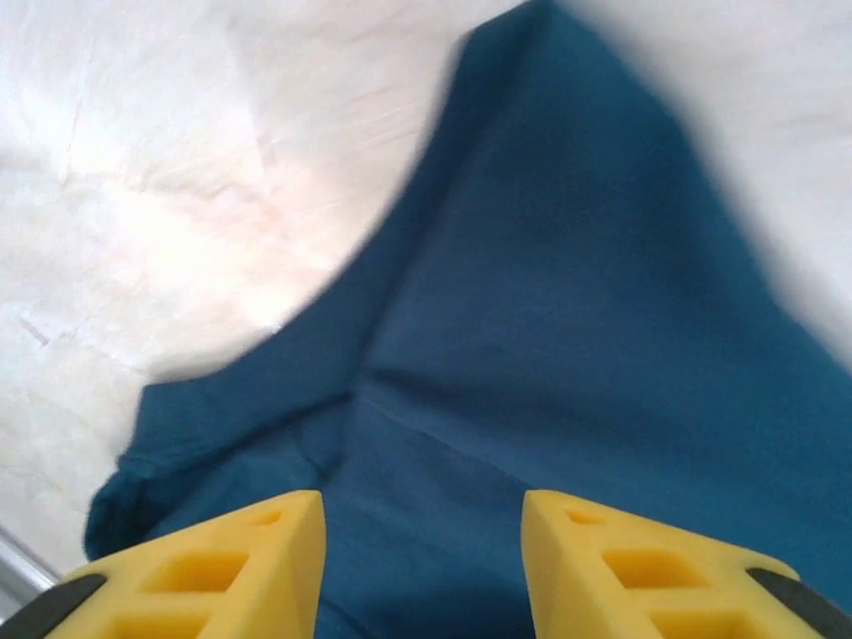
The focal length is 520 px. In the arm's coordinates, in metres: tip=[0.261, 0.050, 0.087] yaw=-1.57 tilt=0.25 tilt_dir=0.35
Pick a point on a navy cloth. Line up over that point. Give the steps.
Navy cloth: pixel (557, 318)
Where the gripper would land: (441, 380)
Gap right in the image ≈ 0.035 m
Gap up in the image ≈ 0.020 m
Image right, in the arm's axes = (cos(yaw), sin(yaw)) = (cos(-1.57), sin(-1.57)) = (0.001, -1.000)
Image up, in the arm's axes = (-sin(yaw), cos(yaw)) = (1.000, 0.001)
Move = gap right · image right + gap up · image up = 0.035 · (0.001, -1.000) + 0.020 · (1.000, 0.001) = (0.020, -0.035) m
Target = tip + move = (0.261, 0.050) + (0.020, -0.035) = (0.281, 0.015) m
Length of the move = √(0.020² + (-0.035)²) = 0.040 m
Lined up already (within 0.02 m)? 0.040 ≥ 0.02, so no
